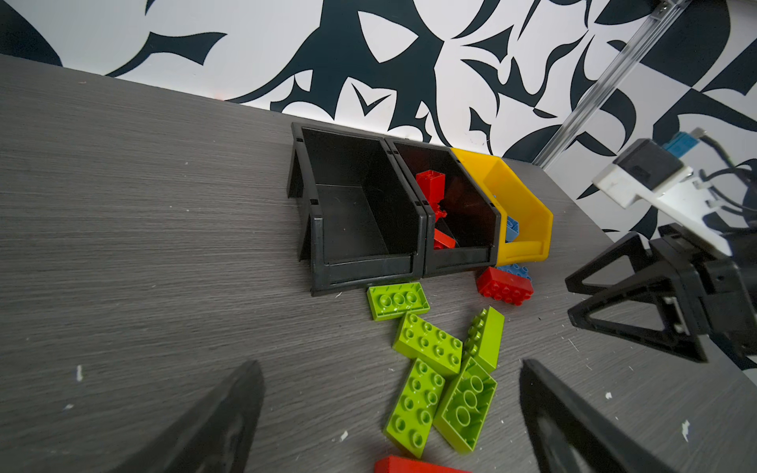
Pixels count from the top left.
The distance from the fingertips to the light blue lego located at 516,270 is 351 mm.
Distance from the fingertips to the yellow plastic bin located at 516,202: 419 mm.
